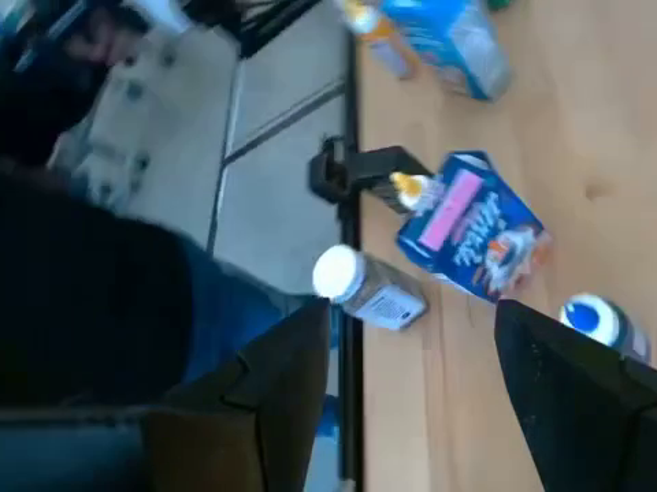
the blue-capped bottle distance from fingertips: 0.163 m.
